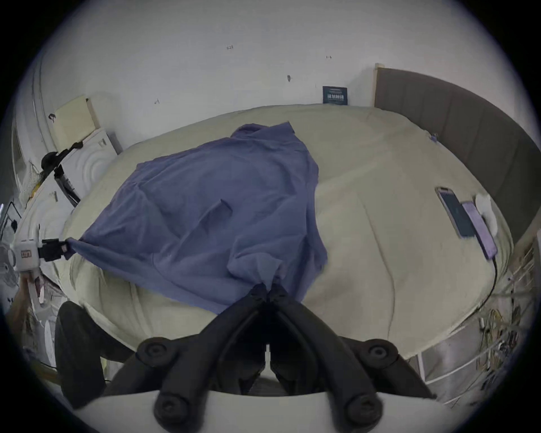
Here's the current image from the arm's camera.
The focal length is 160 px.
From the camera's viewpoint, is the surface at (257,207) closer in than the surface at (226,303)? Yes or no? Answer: No.
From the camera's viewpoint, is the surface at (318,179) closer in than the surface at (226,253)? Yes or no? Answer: No.
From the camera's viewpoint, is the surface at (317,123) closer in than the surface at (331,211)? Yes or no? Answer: No.
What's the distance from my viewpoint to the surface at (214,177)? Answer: Roughly 31.4 centimeters.
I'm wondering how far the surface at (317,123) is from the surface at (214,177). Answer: Roughly 42.8 centimeters.
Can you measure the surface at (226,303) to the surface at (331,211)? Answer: Roughly 19.7 centimeters.
